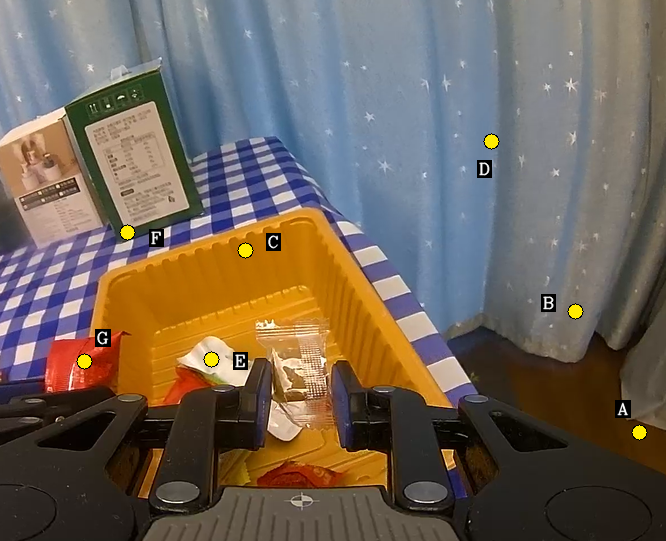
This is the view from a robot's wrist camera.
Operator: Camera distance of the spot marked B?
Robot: I'd say 1036 mm.
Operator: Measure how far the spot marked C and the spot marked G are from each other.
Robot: approx 229 mm
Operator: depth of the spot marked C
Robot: Approximately 381 mm.
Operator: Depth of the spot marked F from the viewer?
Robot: 522 mm or so.
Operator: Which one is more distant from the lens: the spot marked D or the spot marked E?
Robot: That would be the spot marked D.
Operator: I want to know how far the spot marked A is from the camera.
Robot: Looks like 917 mm.
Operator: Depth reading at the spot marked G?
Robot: Close to 162 mm.
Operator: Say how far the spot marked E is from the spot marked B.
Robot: It's about 1059 mm.
